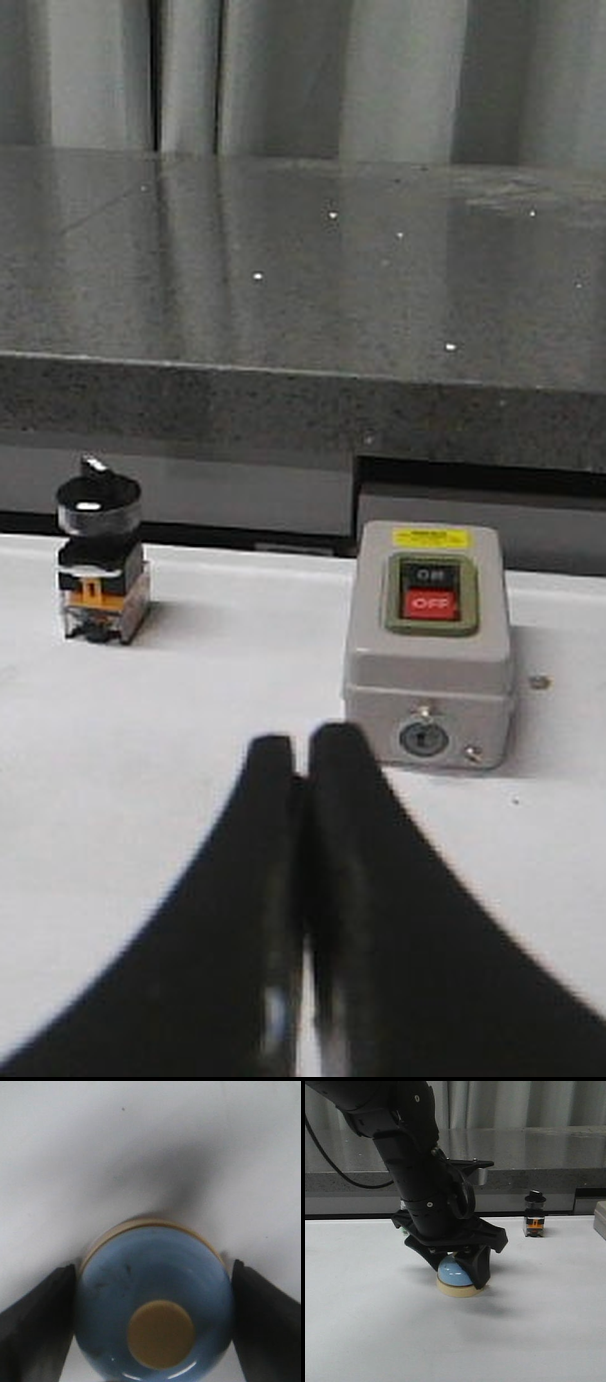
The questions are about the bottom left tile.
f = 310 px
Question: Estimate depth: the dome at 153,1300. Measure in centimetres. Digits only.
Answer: 9.2

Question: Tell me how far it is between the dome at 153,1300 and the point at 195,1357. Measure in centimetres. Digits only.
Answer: 2.2

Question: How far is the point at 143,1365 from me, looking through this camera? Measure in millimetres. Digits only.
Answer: 92

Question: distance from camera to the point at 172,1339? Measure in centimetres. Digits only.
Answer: 8.9

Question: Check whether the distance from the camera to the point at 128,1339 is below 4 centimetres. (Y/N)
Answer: N

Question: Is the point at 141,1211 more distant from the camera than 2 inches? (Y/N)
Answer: Y

